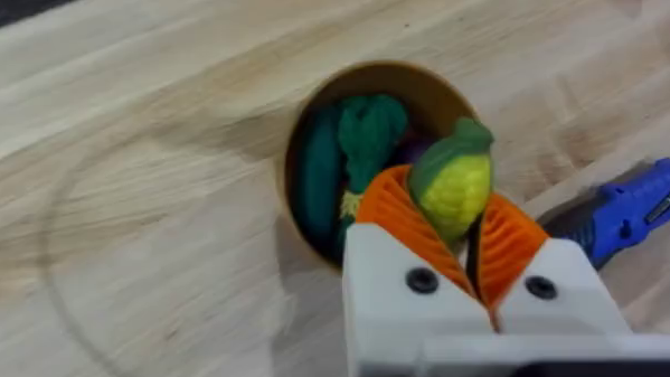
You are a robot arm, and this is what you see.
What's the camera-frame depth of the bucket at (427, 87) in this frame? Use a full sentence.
From where the picture was taken, the bucket at (427, 87) is about 300 millimetres away.
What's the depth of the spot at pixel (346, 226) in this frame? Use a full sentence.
From where the picture was taken, the spot at pixel (346, 226) is about 267 millimetres away.
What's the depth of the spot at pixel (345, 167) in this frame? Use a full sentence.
From where the picture was taken, the spot at pixel (345, 167) is about 274 millimetres away.
